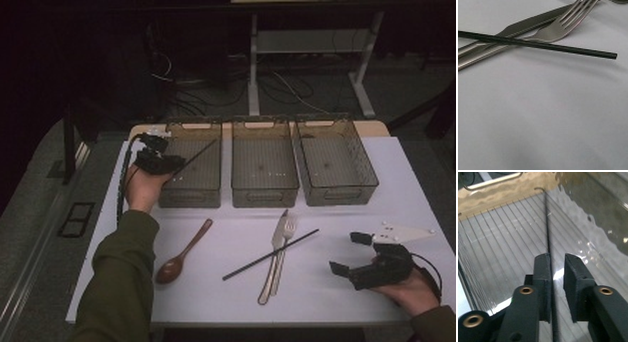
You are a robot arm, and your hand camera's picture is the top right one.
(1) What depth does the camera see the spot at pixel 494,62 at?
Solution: ~7.7 inches
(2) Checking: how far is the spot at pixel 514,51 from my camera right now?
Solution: ~7.9 inches
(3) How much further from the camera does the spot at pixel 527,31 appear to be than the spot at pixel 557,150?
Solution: ~2.7 inches
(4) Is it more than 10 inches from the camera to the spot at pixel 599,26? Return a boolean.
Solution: False
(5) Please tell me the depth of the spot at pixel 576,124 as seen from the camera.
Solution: ~6.0 inches
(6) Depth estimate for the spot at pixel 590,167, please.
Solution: ~5.3 inches
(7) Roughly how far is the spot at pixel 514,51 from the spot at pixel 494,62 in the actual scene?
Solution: ~0.7 inches
